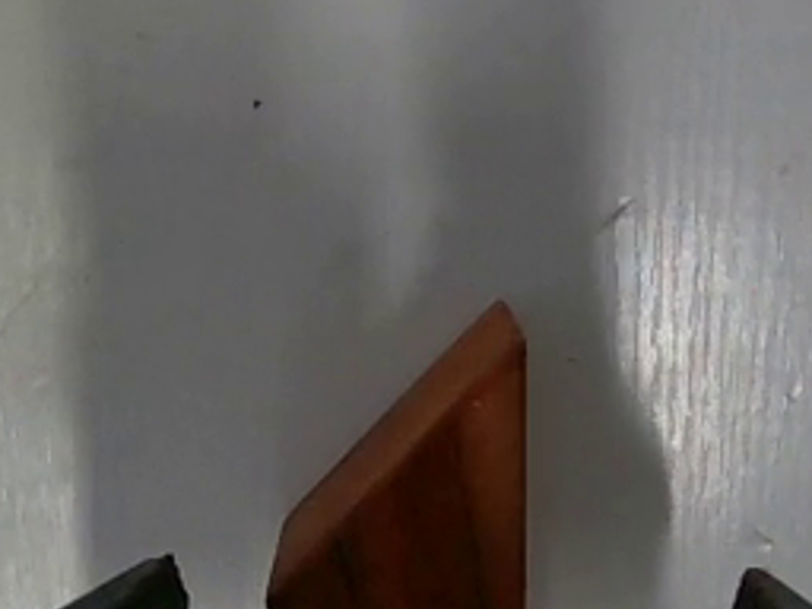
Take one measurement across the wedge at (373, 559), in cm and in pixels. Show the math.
Actual size ≈ 3.0 cm
Opposite edges: (274, 559), (524, 559)
Apparent size = 524 − 274 = 250 px
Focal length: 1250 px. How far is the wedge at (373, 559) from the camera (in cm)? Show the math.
Depth = focal length × actual size / apparent size = 1250 × 3.0 / 250 = 15.0 cm
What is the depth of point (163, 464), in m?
0.162
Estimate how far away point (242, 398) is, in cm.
16.1
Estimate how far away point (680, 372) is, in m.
0.165
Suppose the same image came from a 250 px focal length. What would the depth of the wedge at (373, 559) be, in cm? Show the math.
Depth = focal length × actual size / apparent size = 250 × 3.0 / 250 = 3.0 cm
